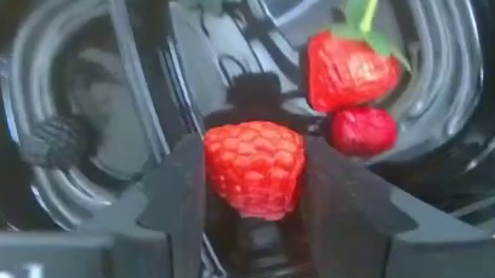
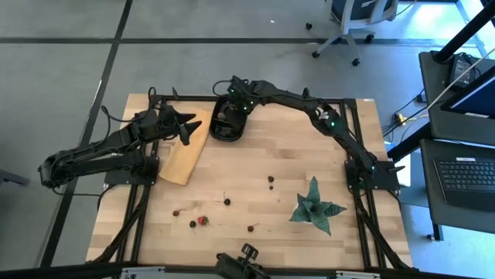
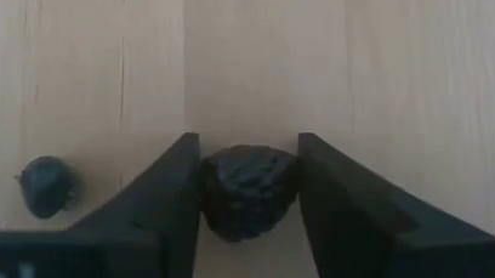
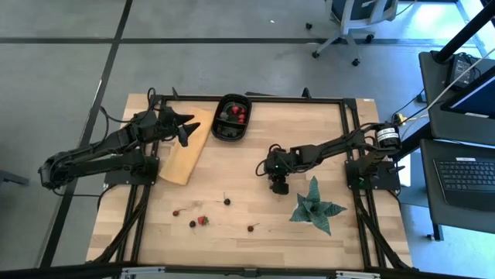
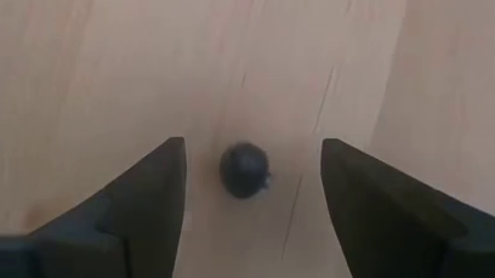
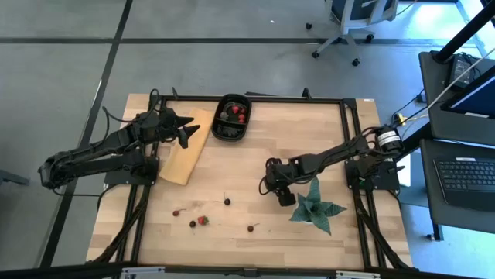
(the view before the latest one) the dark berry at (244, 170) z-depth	111 mm
